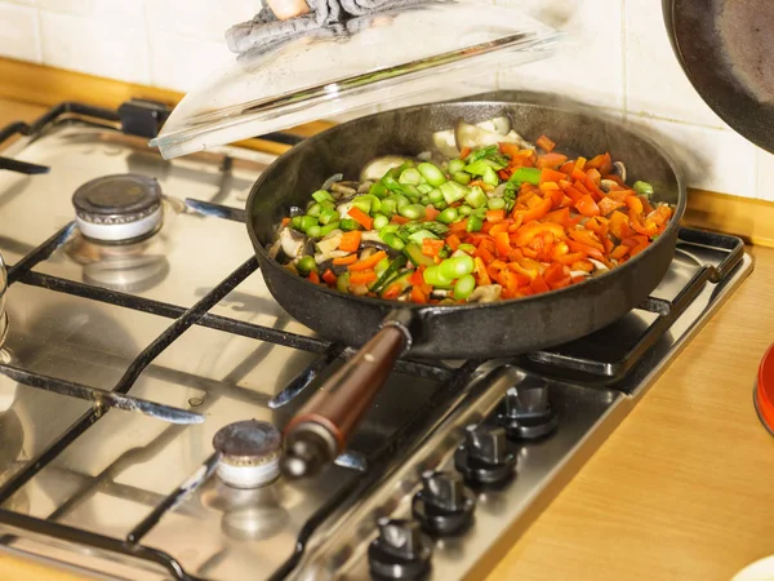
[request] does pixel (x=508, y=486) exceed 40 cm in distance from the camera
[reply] yes
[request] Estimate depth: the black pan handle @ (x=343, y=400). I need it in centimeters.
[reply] 106.0 cm
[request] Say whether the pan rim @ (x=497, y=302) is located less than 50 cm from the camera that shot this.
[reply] no
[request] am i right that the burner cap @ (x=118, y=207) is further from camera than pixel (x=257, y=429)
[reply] yes
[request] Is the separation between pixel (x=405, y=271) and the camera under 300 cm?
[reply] yes
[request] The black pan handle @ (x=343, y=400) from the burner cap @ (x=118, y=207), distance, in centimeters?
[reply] 40.8 cm
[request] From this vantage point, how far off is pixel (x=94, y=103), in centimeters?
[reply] 164.2 cm
